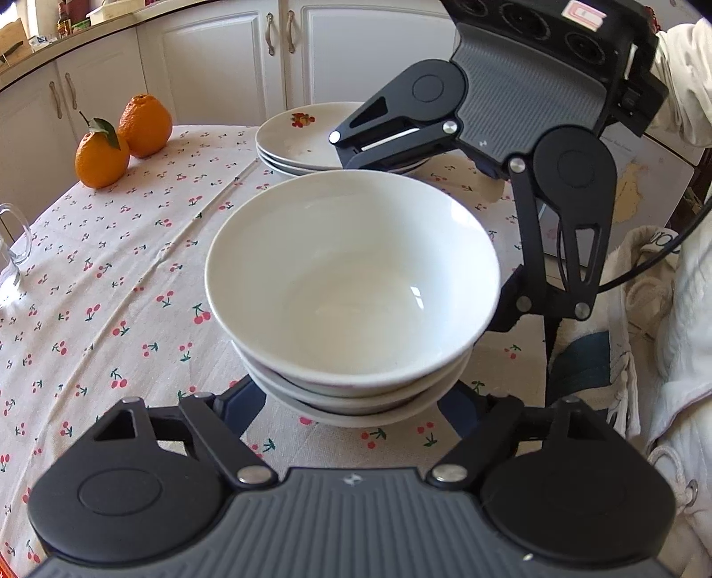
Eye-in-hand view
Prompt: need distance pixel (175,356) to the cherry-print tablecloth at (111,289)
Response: 0.101 meters

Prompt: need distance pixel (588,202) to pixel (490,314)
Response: 0.077 meters

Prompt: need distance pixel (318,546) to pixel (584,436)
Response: 0.083 meters

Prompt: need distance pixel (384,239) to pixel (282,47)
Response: 0.955 meters

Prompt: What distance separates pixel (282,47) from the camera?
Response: 0.755 meters

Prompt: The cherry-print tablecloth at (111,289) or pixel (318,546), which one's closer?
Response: Pixel (318,546)

